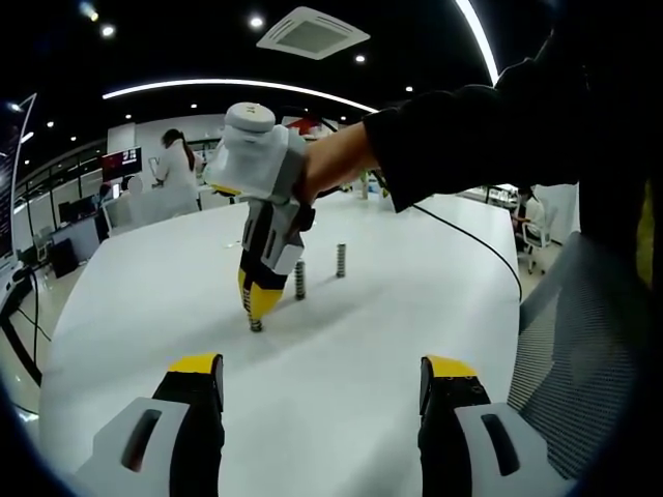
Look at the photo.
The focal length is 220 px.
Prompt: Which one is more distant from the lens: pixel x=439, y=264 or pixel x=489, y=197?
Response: pixel x=489, y=197

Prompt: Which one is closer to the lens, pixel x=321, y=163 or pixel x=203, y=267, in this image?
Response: pixel x=321, y=163

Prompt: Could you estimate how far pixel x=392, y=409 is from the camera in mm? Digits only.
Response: 147

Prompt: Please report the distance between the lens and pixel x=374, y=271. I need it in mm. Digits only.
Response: 379

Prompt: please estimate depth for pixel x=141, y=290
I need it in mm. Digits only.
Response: 293

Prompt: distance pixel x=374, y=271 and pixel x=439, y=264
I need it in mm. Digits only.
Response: 148

